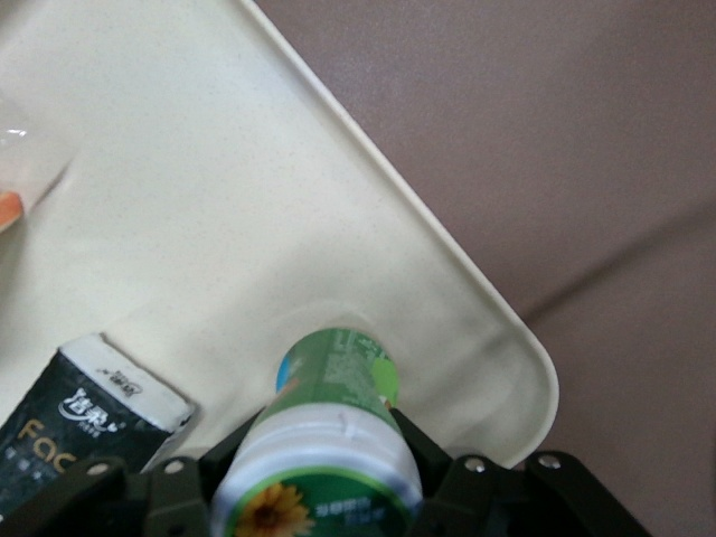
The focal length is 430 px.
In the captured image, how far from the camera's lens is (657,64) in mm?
161

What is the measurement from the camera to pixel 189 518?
0.260 feet

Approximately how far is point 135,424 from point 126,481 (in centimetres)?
7.0

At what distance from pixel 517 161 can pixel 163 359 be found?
0.167m

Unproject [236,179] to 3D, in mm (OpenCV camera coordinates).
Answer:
(-50, -36, 171)

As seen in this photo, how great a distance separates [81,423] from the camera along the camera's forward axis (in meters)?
0.160

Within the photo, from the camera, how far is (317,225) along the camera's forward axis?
0.173 metres

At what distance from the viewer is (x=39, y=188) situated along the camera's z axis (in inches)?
6.87

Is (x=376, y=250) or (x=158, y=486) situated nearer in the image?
(x=158, y=486)

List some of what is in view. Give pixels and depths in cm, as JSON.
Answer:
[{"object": "green gum", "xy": [331, 431], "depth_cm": 10.0}, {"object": "tray", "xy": [224, 224], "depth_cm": 17.4}]

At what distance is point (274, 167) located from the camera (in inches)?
6.70

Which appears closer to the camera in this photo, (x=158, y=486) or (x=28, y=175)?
(x=158, y=486)

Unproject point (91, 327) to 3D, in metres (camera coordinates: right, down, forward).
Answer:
(-0.116, 0.025, 0.183)

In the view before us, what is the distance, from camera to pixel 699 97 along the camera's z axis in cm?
16.2

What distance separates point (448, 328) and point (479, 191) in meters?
0.056

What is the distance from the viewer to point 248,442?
0.102 m

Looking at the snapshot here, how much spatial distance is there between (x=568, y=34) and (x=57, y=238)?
219mm
